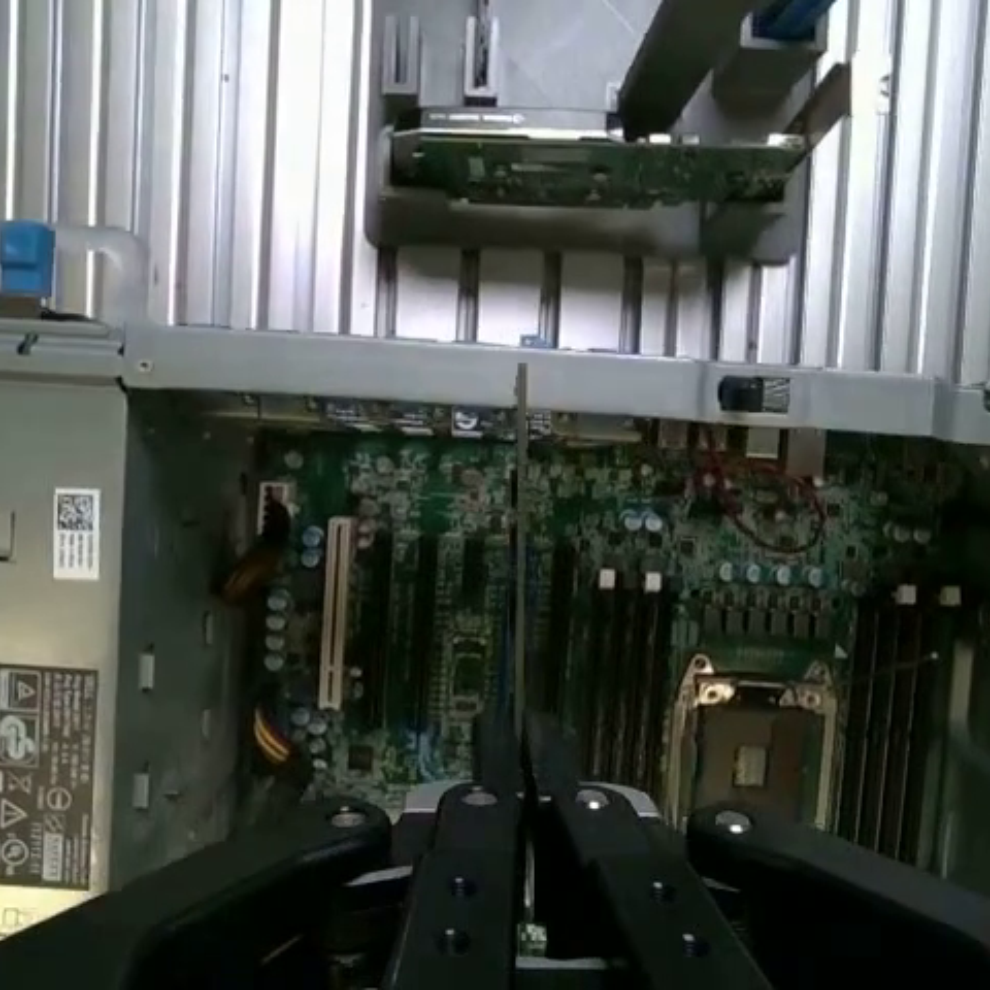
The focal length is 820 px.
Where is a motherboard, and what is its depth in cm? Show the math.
Location: (702, 576)
Endpoints: (260, 611), (853, 625)
Apparent size = sqrt((853 - 260)^2 + (625 - 611)^2) = 593 px
Physical size: about 27.6 cm
Distance from the camera = focal length * physical size / apparent size = 820 * 27.6 / 593 = 38.2 cm
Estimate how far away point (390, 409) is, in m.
0.260
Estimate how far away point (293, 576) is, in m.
0.375
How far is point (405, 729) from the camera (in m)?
0.377
